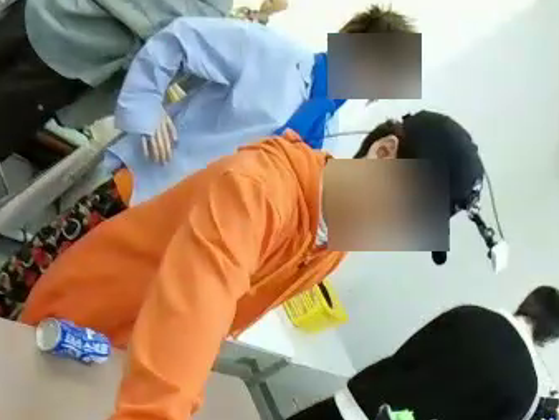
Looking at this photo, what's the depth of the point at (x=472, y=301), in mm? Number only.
3705
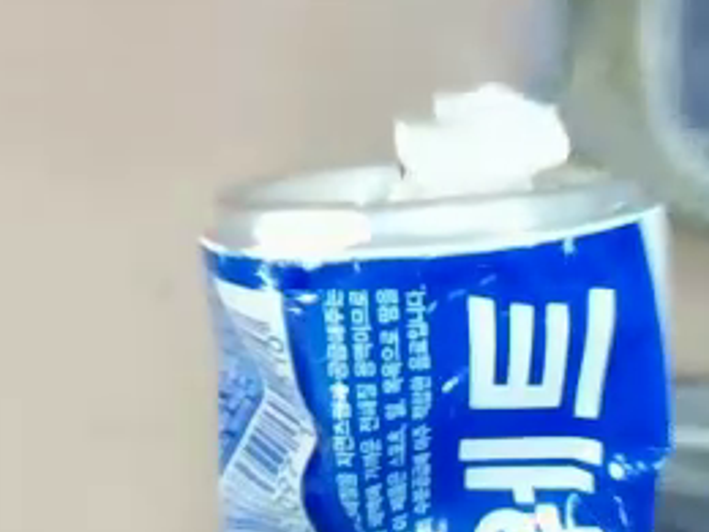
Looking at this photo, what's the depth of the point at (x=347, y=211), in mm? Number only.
100
